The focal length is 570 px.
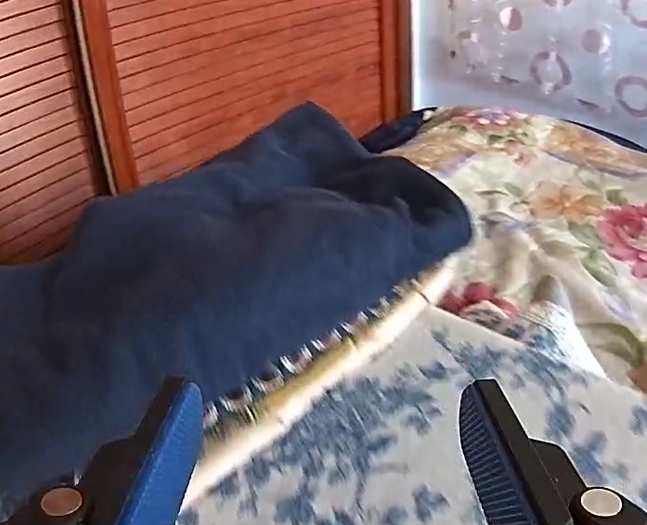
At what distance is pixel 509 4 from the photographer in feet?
5.908

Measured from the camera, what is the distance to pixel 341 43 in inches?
45.57

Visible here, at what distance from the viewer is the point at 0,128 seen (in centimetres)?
72.5

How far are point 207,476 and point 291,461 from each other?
50 mm

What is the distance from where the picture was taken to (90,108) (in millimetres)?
822

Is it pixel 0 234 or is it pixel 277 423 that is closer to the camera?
pixel 277 423

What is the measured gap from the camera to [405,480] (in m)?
0.312

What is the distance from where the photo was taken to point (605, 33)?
1.616 metres

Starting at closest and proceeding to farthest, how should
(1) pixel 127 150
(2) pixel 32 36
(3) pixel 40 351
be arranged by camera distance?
(3) pixel 40 351, (2) pixel 32 36, (1) pixel 127 150

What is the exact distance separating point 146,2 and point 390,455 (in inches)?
29.77

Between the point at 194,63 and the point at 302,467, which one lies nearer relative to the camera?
the point at 302,467

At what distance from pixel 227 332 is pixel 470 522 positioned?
0.597 ft

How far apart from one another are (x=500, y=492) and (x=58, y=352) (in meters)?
0.286

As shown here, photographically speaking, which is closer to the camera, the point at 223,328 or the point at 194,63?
the point at 223,328

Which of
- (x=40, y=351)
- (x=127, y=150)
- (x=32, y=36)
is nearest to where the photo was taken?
(x=40, y=351)

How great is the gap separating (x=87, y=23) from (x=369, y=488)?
731 millimetres

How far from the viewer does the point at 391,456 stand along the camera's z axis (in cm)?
32.6

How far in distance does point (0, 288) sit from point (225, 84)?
26.59 inches

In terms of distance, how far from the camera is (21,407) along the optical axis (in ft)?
0.940

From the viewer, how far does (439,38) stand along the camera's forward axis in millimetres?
2064

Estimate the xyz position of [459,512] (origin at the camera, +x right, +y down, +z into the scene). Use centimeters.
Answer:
(7.3, 13.7, 29.1)

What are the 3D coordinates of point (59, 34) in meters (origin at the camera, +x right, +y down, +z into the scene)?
(-0.387, -0.330, 0.739)

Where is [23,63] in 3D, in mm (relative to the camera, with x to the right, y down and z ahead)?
(-430, -281, 714)
